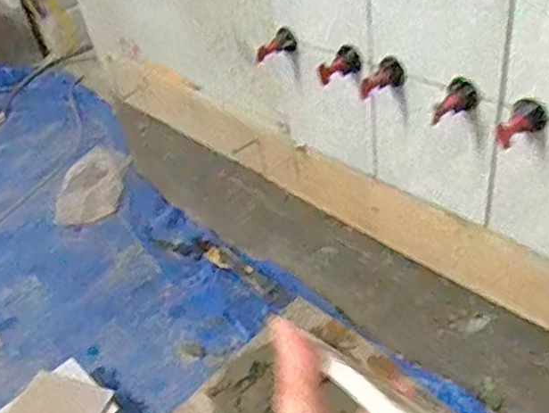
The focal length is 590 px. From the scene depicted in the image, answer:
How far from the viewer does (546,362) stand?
28.21 inches

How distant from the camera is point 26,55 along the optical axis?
2.347m

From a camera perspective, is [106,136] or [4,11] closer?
[106,136]

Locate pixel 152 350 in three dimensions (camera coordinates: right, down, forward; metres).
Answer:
(-0.229, 0.271, 1.115)

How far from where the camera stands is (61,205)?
1460 mm

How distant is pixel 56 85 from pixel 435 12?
6.038ft

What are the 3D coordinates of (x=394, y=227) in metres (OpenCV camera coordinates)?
(0.156, 0.027, 0.769)

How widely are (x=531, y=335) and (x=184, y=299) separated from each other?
2.259 ft

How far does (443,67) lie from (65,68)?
6.103ft

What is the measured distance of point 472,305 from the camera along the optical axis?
2.494ft

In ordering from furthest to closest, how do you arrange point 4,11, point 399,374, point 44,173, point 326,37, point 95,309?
point 4,11 > point 44,173 > point 95,309 > point 399,374 > point 326,37

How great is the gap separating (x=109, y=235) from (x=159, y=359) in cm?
40.2

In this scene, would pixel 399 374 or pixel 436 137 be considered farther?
pixel 399 374

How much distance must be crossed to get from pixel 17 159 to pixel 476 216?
1.524 metres

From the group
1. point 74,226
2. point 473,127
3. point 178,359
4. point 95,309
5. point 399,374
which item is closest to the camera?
point 473,127

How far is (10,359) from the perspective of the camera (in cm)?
113.3

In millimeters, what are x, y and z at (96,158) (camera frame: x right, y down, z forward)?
(-446, -121, 1487)

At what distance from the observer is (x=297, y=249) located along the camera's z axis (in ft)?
3.504

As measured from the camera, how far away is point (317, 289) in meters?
1.064

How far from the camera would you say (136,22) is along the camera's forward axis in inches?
43.90

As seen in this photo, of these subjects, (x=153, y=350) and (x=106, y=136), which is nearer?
(x=153, y=350)

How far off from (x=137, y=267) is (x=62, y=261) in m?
0.191

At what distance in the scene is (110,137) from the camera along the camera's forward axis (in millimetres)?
1865
